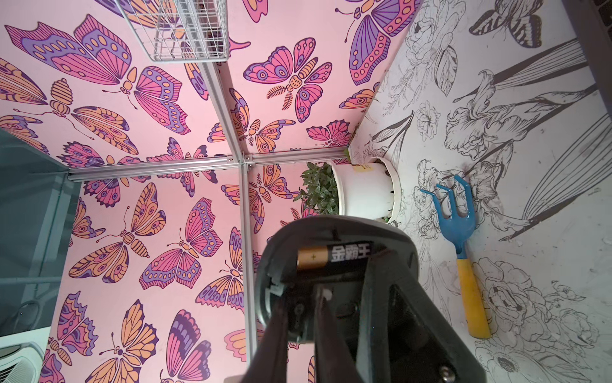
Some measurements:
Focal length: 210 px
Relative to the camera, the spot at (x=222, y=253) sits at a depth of 69 centimeters.
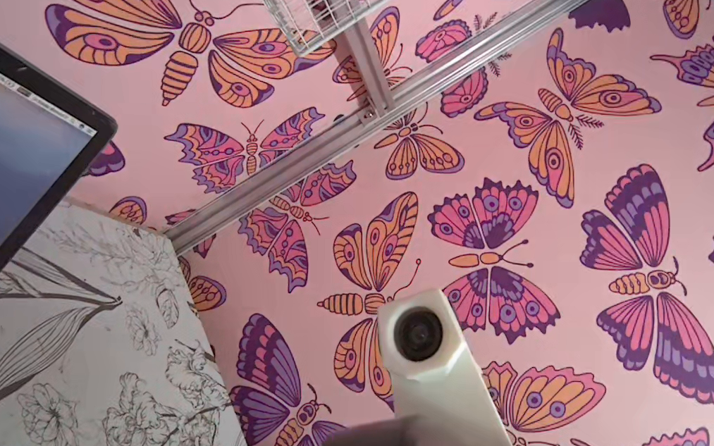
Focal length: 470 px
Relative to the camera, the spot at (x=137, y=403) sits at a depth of 52 centimeters.
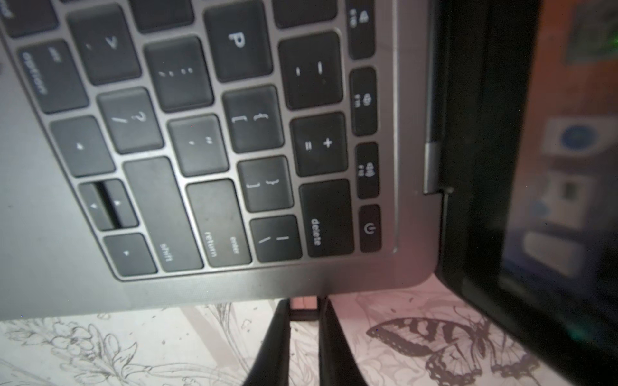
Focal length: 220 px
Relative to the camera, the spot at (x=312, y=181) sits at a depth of 7 centimeters.
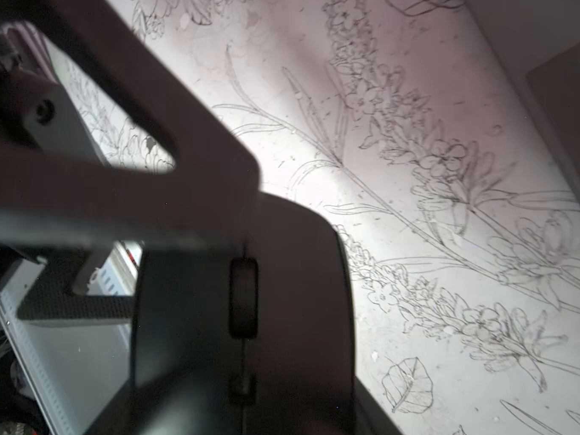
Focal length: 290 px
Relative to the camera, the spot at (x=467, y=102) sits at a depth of 19 centimeters.
